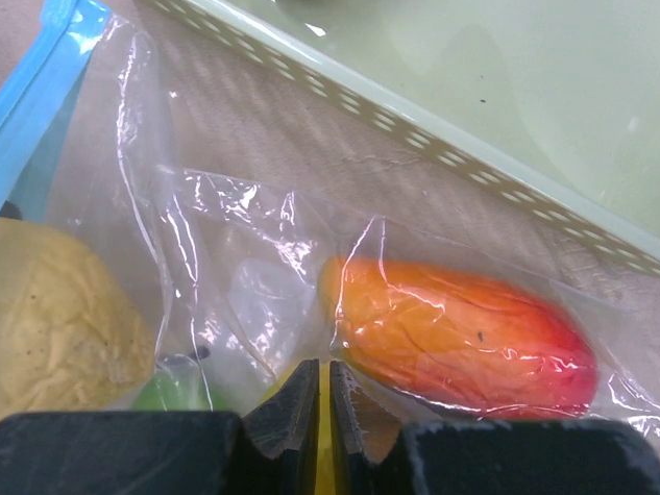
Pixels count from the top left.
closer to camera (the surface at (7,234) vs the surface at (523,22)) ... The surface at (7,234).
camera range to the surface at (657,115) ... 0.199 m.
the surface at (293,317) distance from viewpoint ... 0.196 m.
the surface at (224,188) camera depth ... 0.210 m.
